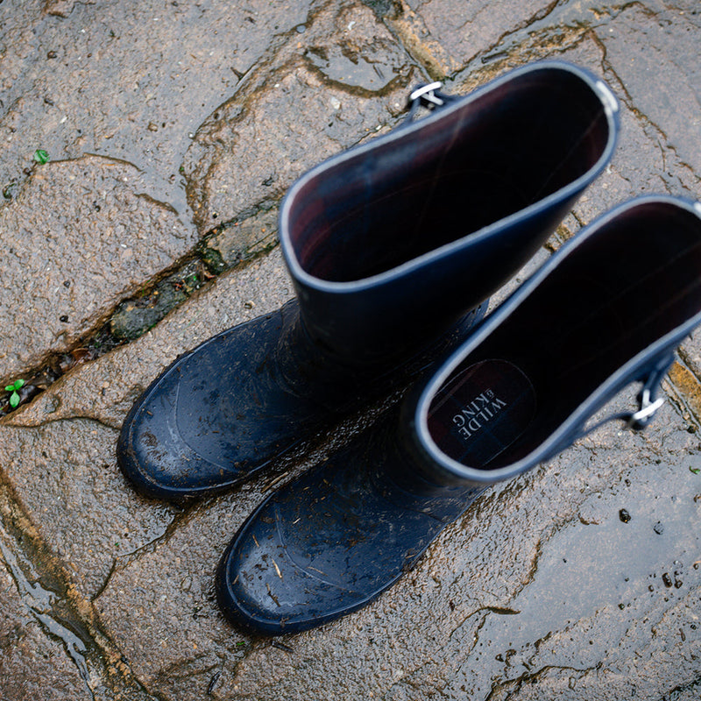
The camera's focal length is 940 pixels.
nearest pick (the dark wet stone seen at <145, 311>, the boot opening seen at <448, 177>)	The boot opening.
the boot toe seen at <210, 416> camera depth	587 mm.
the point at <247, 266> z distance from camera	666 mm.
